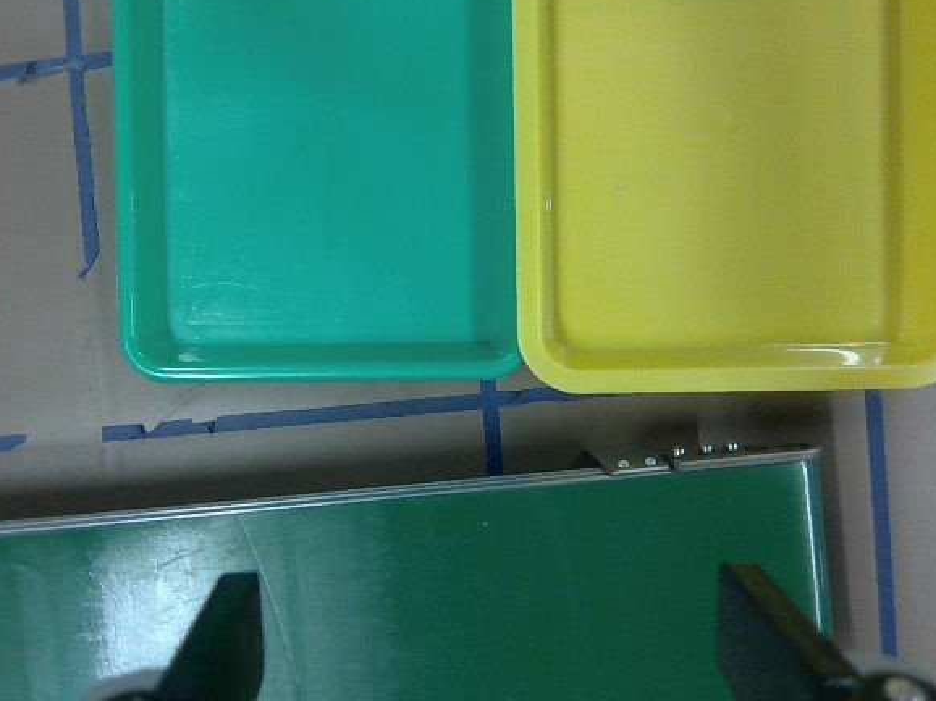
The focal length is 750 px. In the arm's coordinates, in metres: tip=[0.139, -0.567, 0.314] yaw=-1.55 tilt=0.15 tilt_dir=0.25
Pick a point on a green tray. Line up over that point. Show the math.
Green tray: at (316, 183)
Going straight down, the gripper lands at: (468, 423)
Gap right in the picture ≈ -0.092 m
Gap up in the picture ≈ 0.153 m
Picture right, in the arm's axes = (cos(yaw), sin(yaw)) = (cos(-1.55), sin(-1.55)) = (0.021, -1.000)
Picture up, in the arm's axes = (-sin(yaw), cos(yaw)) = (1.000, 0.021)
Move = gap right · picture right + gap up · picture up = -0.092 · (0.021, -1.000) + 0.153 · (1.000, 0.021) = (0.151, 0.095) m
Goal = tip + move = (0.139, -0.567) + (0.151, 0.095) = (0.290, -0.472) m
Length of the move = √(0.151² + 0.095²) = 0.178 m
Lined up to begin with (within 0.02 m)? 0.178 ≥ 0.02, so no
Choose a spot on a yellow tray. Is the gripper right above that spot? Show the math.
Yellow tray: at (728, 86)
Going straight down, the gripper lands at: (468, 423)
Gap right in the picture ≈ 0.163 m
Gap up in the picture ≈ 0.205 m
Picture right, in the arm's axes = (cos(yaw), sin(yaw)) = (cos(-1.55), sin(-1.55)) = (0.021, -1.000)
Picture up, in the arm's axes = (-sin(yaw), cos(yaw)) = (1.000, 0.021)
Move = gap right · picture right + gap up · picture up = 0.163 · (0.021, -1.000) + 0.205 · (1.000, 0.021) = (0.208, -0.159) m
Goal = tip + move = (0.139, -0.567) + (0.208, -0.159) = (0.347, -0.726) m
Length of the move = √(0.208² + (-0.159)²) = 0.262 m
Lined up (within 0.02 m)? 0.262 ≥ 0.02, so no
